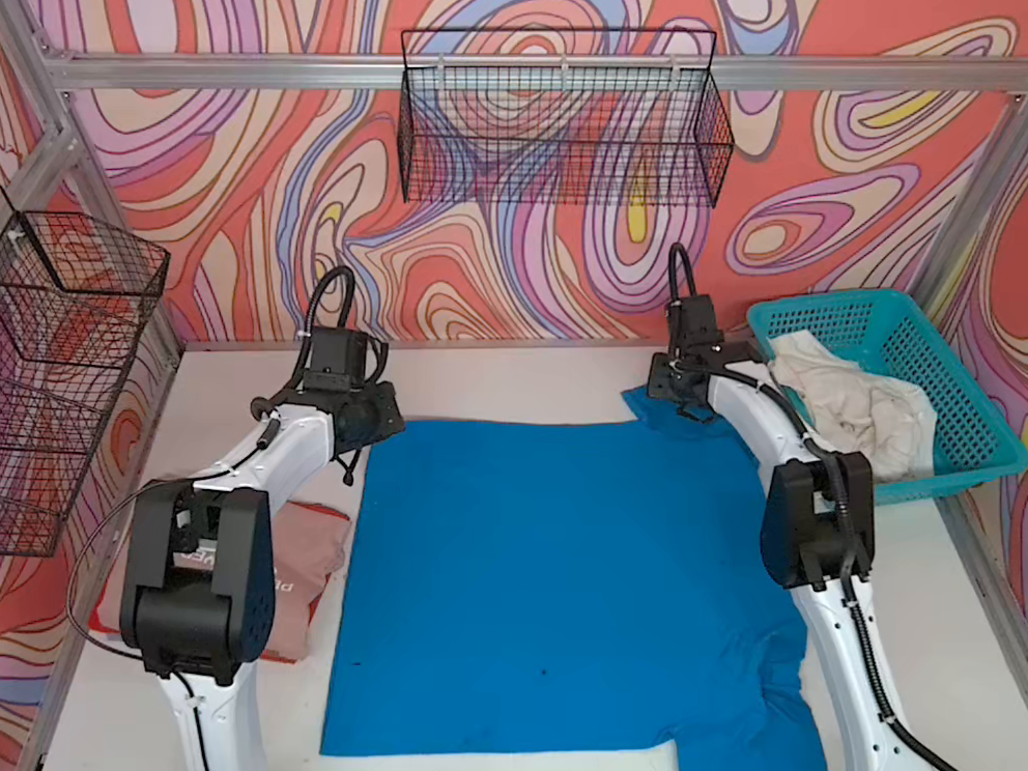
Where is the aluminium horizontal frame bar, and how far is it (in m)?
(399, 73), 0.895 m
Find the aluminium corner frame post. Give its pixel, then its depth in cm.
(105, 183), 103.0 cm
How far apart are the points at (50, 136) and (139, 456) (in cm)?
45.7
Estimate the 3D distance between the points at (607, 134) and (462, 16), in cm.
24.4
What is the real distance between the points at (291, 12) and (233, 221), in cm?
31.5
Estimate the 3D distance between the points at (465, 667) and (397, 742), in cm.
11.1
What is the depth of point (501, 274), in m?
1.191
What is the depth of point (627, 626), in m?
0.915
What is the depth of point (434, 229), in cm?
112.5
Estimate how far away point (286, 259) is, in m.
1.160
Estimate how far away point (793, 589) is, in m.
0.759
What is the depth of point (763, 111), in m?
0.999
